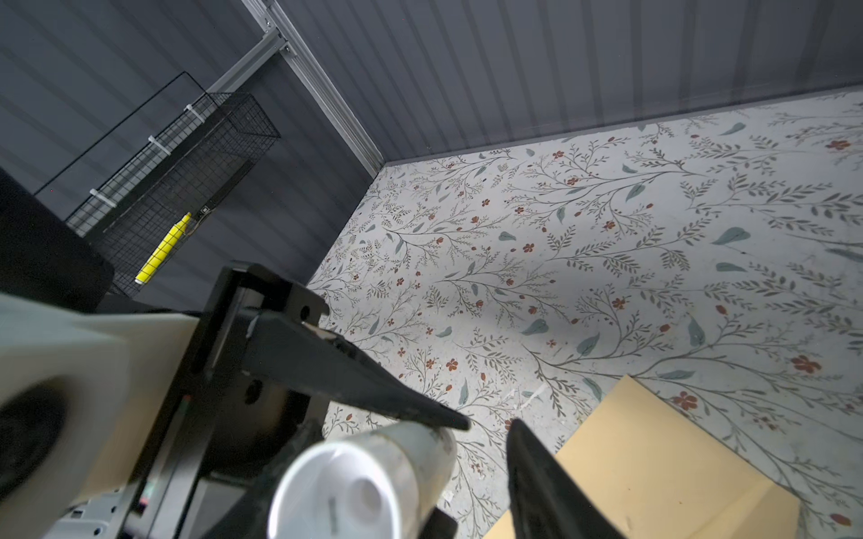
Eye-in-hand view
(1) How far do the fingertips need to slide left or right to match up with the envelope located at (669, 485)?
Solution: 8.4 in right
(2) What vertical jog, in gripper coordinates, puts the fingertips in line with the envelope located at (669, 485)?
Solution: 7.1 in down
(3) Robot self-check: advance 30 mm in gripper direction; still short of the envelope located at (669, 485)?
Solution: yep
